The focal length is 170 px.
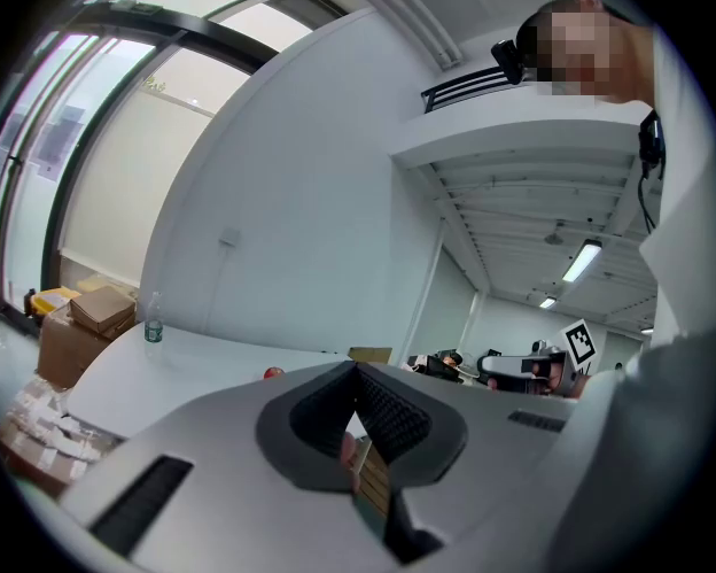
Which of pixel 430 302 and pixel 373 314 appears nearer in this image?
pixel 373 314

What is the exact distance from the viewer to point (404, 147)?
1.156 meters

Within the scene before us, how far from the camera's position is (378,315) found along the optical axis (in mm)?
1541

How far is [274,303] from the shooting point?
3.027 feet

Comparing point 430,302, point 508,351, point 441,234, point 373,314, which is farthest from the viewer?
point 508,351

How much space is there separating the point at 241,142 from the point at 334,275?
936mm

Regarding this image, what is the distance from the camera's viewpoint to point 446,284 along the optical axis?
3.016 meters

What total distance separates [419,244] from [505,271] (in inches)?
118.67

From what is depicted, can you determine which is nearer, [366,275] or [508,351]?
[366,275]

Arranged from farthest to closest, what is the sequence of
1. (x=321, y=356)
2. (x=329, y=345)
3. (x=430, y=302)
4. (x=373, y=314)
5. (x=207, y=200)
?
(x=430, y=302), (x=373, y=314), (x=329, y=345), (x=321, y=356), (x=207, y=200)

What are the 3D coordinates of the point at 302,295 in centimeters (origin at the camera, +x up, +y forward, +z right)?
(-5.7, 102.8, -34.0)

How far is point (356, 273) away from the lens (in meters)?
1.274

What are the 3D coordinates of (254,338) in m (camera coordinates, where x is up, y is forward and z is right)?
(-0.296, 0.874, -0.587)

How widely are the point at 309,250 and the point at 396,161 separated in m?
1.136

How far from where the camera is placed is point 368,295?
4.642 ft

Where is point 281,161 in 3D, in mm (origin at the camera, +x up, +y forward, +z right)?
(676, 762, -411)

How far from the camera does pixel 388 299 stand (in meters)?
1.600

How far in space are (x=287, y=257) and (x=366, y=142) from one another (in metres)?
1.044

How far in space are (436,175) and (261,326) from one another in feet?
6.886

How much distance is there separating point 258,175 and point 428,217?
172.6cm

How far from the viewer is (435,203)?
184.7 cm

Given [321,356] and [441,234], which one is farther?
[441,234]

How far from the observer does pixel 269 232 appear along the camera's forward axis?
0.823 metres
